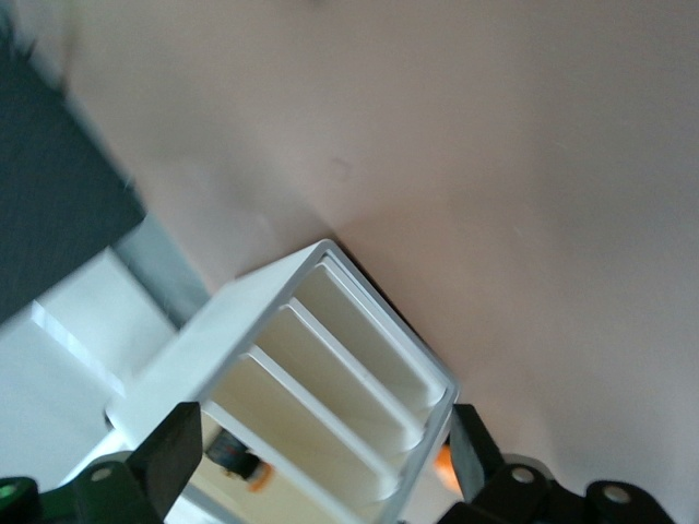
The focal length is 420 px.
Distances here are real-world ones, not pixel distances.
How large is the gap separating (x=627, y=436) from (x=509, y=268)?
24.2 centimetres

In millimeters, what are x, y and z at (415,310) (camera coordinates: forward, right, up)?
(512, 76, -53)

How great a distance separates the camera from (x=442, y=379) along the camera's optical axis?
0.563 metres

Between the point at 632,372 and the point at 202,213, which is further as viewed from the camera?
the point at 202,213

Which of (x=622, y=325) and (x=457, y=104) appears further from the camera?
(x=622, y=325)

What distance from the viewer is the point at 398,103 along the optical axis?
0.326 meters

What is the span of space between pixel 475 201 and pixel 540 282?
0.094 m

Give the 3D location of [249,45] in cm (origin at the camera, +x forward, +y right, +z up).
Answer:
(37.0, -9.1, 19.5)

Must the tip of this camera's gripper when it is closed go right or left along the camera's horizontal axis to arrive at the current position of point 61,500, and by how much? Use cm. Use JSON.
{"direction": "left", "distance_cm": 6.0}

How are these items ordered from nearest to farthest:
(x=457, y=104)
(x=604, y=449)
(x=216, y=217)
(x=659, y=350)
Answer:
(x=457, y=104) < (x=659, y=350) < (x=604, y=449) < (x=216, y=217)

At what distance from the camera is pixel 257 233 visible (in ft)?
1.973

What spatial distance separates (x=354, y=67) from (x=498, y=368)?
1.195ft

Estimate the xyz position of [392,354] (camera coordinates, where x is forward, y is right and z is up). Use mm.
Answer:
(568, 53, -117)

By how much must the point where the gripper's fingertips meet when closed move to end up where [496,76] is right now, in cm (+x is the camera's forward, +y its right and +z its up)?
(10.7, 10.3, 18.5)

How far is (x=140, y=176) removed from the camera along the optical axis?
0.694 m

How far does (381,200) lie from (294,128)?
0.110 metres

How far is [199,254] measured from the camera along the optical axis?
31.03 inches

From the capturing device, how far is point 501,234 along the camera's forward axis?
1.171 ft

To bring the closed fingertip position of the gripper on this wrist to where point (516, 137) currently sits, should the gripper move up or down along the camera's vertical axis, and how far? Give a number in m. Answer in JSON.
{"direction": "up", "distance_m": 0.152}

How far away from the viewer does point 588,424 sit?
0.470 m

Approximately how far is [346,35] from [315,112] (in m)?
0.083

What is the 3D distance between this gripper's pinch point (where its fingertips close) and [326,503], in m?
0.331

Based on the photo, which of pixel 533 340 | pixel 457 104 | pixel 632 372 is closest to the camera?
pixel 457 104

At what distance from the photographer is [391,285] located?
1.653ft

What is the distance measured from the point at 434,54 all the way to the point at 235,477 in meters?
0.448

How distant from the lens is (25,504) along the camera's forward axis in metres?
0.095
